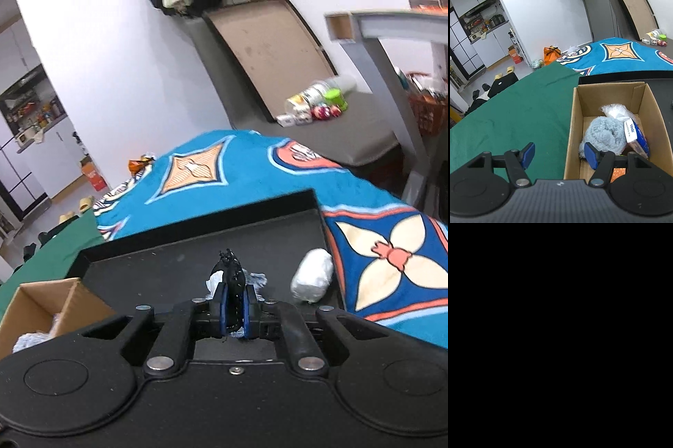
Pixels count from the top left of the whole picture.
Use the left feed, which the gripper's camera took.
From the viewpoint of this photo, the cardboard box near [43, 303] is 28.9cm away.
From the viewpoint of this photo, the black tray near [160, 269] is 35.3cm away.
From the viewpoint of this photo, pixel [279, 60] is 68.9cm away.
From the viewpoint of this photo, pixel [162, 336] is 7.0cm away.
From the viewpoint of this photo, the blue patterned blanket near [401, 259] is 22.0cm away.
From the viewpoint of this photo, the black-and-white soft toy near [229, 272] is 13.4cm away.
